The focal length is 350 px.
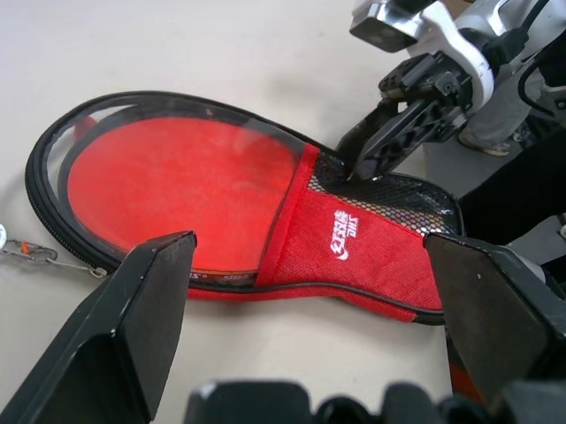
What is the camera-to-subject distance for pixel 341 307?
0.19 m

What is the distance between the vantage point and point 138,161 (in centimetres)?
22.3

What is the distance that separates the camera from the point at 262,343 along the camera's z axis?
0.547ft

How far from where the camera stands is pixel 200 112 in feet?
0.87

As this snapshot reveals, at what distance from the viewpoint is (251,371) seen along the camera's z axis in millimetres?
158

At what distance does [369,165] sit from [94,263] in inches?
6.82

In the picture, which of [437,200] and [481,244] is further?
[437,200]

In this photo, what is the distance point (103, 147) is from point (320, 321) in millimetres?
172

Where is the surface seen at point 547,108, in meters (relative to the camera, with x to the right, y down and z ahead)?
(0.226, -0.091, 0.296)

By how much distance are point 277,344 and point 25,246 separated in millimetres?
135

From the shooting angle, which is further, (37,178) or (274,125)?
(274,125)

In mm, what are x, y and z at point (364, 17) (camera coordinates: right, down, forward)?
(49, -121, 212)

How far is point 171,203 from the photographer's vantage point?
207 millimetres

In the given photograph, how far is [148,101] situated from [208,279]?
15.5 centimetres

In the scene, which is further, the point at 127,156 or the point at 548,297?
the point at 127,156

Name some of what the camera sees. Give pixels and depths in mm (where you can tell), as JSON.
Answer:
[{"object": "red panel", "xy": [340, 238], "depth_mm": 207}, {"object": "black mesh pocket", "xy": [389, 200]}]

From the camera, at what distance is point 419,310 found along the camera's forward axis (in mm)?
186

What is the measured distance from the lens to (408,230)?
8.64 inches
